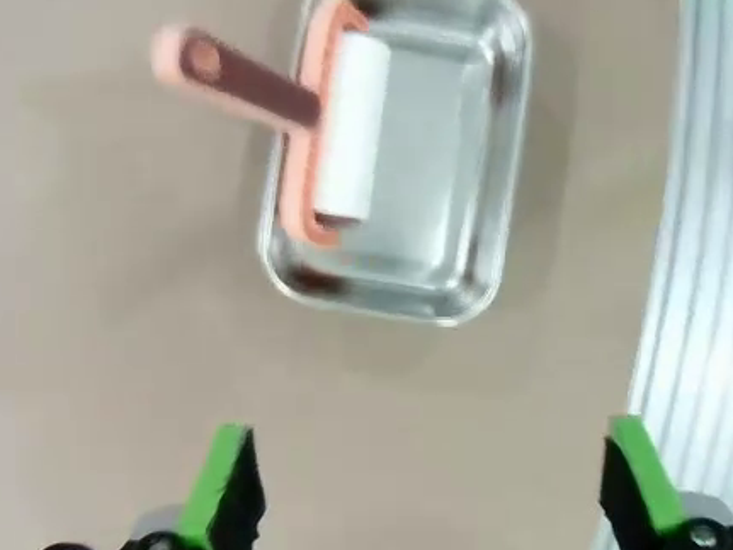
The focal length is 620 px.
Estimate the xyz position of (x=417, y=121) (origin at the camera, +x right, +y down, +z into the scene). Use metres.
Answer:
(0.030, -0.094, 0.371)

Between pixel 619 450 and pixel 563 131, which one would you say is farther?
pixel 563 131

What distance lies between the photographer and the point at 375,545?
0.391 m

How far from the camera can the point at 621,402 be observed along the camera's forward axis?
0.383 metres

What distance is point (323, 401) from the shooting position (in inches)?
15.07

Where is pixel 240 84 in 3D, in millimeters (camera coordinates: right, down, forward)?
(-53, -78, 244)

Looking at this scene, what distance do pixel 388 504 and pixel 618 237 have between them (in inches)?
9.07

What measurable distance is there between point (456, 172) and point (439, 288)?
7.2 cm

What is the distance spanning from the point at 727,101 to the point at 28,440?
669 mm

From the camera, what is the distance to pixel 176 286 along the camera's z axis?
0.377 meters

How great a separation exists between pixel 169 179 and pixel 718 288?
1.607ft

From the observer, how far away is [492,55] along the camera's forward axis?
1.186ft

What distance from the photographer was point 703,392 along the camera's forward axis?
1.742ft

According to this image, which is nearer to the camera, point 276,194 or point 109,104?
point 276,194

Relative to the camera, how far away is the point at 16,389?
1.250ft

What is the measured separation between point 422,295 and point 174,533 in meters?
0.272

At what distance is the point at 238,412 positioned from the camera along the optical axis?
0.383 meters

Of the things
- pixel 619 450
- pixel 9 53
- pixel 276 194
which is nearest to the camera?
pixel 619 450

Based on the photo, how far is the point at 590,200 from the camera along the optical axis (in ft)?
1.227

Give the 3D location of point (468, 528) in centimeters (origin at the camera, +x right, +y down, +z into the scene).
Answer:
(6.6, 17.2, 39.0)

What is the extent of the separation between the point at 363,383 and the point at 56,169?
0.245m

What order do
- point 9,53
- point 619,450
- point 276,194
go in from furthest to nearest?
point 9,53 → point 276,194 → point 619,450
